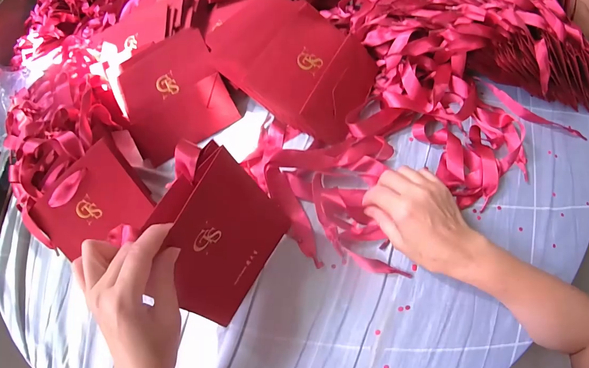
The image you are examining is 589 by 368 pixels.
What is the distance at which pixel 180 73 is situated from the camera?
40.4 centimetres

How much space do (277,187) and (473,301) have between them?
249 millimetres

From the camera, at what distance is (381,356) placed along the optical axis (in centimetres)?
28.7

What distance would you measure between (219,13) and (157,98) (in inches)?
6.84

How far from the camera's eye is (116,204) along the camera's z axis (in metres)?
0.344

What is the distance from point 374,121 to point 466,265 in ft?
0.684

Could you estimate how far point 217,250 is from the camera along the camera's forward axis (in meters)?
0.293

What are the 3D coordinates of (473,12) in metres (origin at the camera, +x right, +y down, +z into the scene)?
(0.239, -0.241, 0.358)

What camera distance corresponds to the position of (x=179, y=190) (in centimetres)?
25.6

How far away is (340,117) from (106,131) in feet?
1.011

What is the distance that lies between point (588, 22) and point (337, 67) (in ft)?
1.930

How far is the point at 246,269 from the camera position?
0.328 m

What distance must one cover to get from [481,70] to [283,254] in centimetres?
36.0

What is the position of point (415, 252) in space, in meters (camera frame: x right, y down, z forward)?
(0.108, 0.063, 0.278)

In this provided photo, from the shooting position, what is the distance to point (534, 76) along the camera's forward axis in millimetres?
347

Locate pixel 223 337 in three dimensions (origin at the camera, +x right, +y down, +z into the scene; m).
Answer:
(-0.081, 0.161, 0.317)

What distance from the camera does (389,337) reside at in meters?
0.293

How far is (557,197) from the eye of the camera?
0.322m
